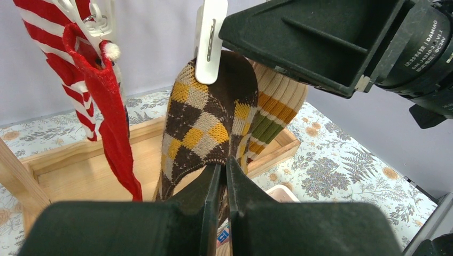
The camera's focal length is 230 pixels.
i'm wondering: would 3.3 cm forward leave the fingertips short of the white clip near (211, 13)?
Yes.

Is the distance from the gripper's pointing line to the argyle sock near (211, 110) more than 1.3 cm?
Yes.

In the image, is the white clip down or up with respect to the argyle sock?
up

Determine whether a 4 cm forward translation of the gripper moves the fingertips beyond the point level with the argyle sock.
Yes.

